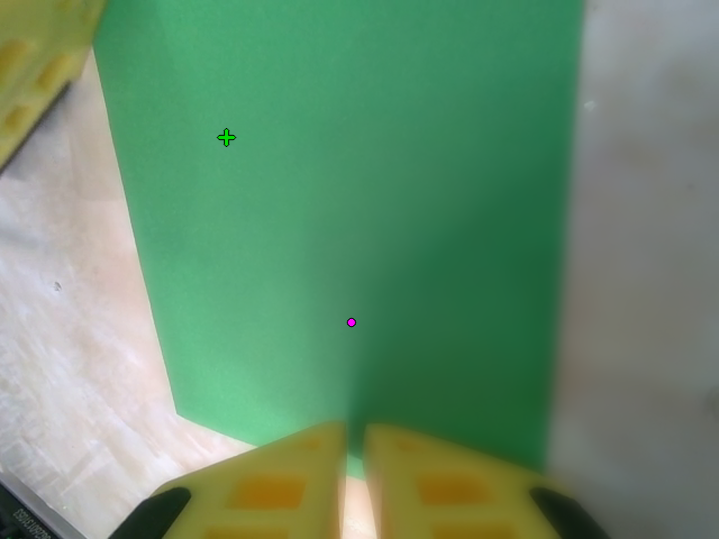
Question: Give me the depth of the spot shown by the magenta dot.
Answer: I'd estimate 8.3 centimetres.

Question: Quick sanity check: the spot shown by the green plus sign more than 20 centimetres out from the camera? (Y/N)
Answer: N.

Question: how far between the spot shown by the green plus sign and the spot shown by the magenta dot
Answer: Around 4.2 centimetres.

